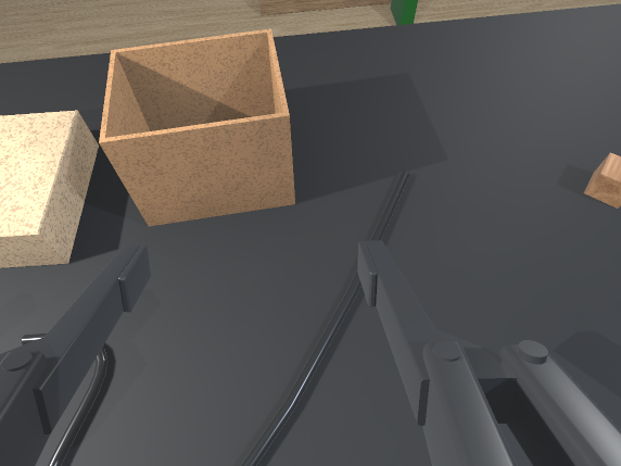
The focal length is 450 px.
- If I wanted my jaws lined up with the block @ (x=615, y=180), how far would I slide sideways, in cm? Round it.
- 21 centimeters to the right
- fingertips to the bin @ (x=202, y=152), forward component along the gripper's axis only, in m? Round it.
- 0.12 meters
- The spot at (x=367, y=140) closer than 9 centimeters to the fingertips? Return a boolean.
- false
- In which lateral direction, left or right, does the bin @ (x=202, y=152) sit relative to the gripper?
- left
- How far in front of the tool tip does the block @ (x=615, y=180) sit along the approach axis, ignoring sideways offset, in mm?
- 145 millimeters
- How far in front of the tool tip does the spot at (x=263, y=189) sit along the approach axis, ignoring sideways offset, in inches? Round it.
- 6 inches
